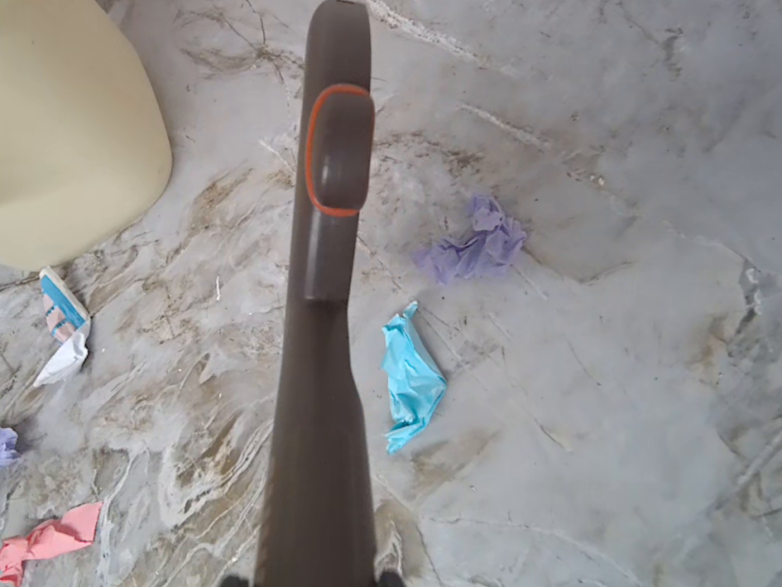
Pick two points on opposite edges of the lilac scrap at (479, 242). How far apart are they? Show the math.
Real size ≈ 5.8 cm
Endpoints: (439, 283), (507, 215)
Size in the image = √((507 − 439)² + (283 − 215)²) = 96 px
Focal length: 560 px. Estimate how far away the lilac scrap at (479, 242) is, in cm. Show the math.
Distance from the camera = focal length × real size ÷ size in the image = 560 × 5.8 ÷ 96 = 33.8 cm
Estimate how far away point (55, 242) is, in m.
0.455
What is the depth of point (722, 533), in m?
0.291
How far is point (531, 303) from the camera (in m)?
0.352
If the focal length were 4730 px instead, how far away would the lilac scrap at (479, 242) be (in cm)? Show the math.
Distance from the camera = focal length × real size ÷ size in the image = 4730 × 5.8 ÷ 96 = 285.8 cm
